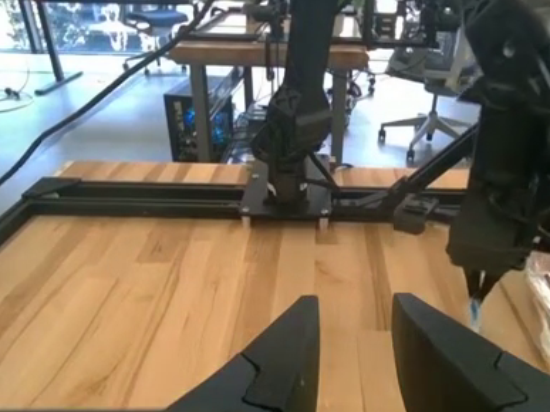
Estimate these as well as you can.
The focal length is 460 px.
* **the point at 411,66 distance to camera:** 2773 millimetres
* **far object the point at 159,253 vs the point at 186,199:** the point at 186,199
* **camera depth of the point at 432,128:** 2994 millimetres
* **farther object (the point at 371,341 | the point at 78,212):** the point at 78,212
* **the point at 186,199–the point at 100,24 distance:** 4324 millimetres
